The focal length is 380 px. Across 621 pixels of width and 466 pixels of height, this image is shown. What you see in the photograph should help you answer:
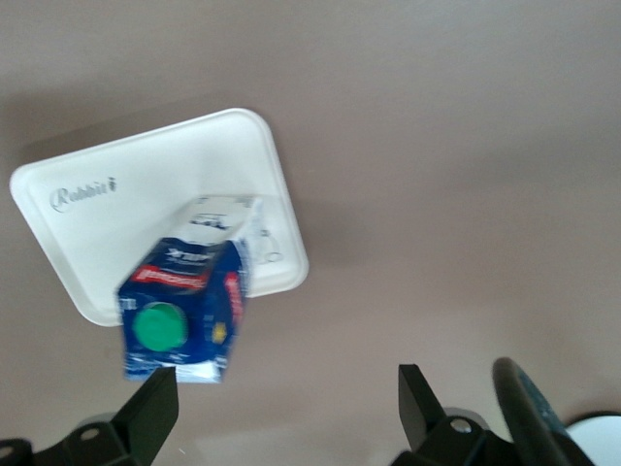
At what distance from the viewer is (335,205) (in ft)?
1.418

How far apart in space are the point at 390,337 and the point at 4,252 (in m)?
0.500

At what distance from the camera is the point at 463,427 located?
10.2 centimetres

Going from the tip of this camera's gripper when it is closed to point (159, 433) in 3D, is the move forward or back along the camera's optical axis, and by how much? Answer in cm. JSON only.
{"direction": "back", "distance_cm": 3.2}

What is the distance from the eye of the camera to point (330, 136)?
0.402 metres

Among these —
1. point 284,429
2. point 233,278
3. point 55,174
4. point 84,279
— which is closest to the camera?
point 233,278

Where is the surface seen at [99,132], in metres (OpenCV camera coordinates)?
(-0.232, -0.111, 0.404)

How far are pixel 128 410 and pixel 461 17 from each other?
1.338ft

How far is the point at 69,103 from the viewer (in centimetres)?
39.3

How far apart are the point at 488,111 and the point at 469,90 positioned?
3.0 cm

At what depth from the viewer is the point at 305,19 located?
36.1 cm

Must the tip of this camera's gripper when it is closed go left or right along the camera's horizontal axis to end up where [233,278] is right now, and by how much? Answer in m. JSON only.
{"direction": "left", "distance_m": 0.054}

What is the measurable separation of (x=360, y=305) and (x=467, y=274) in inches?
5.41

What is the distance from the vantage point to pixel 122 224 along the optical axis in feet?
1.441

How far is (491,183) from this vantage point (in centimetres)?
41.7

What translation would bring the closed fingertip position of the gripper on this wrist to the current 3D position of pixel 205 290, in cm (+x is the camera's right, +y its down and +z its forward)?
(-6.5, -2.0, 10.0)

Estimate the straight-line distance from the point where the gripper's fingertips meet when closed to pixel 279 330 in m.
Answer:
0.346

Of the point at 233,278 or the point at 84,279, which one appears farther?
the point at 84,279

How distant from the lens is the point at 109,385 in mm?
541

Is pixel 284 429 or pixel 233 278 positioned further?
pixel 284 429

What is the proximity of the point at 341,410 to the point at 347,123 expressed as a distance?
0.408 meters

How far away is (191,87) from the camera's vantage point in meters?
0.386

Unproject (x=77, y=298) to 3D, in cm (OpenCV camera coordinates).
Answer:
(-30.1, 8.2, 47.5)

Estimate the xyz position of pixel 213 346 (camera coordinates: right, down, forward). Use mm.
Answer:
(-69, 77, 260)

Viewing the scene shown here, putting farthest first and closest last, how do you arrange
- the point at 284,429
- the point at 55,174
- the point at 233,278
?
the point at 284,429
the point at 55,174
the point at 233,278

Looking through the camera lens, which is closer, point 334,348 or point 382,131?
point 382,131

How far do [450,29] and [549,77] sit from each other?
4.45 inches
